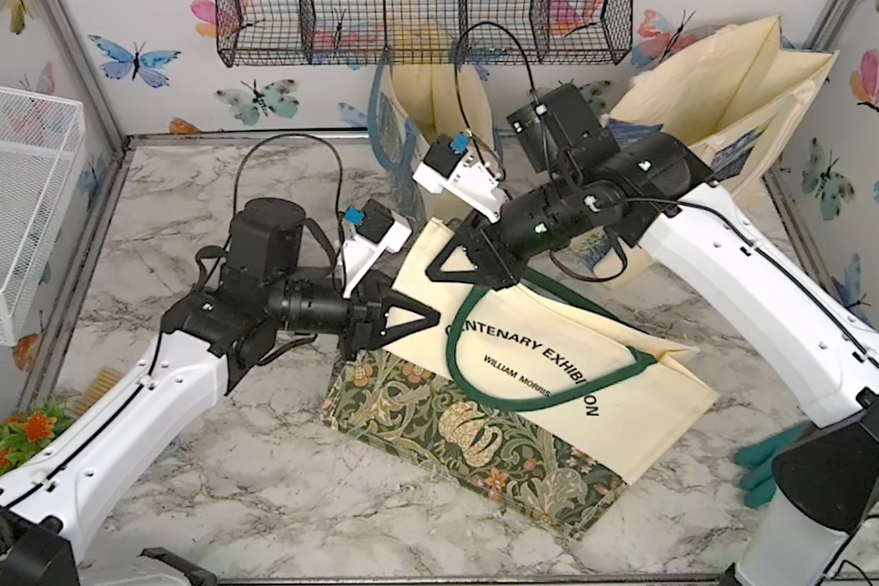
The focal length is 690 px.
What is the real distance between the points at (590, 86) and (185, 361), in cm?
89.2
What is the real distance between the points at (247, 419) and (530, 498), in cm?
38.1
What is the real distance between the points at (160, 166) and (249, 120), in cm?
17.6
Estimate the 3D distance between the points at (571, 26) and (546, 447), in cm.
68.8
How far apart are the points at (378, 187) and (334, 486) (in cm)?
49.8
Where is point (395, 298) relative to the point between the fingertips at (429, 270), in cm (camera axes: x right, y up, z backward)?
-3.5, -2.4, 3.4
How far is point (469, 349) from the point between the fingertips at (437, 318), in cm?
5.4
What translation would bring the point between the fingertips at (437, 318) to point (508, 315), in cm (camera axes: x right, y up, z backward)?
7.0, 0.7, 2.7
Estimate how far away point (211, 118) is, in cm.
125.4
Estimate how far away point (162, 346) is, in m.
0.552
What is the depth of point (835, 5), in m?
1.035
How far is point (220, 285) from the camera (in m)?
0.629
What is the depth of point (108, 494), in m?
0.462
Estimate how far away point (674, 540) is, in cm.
82.1
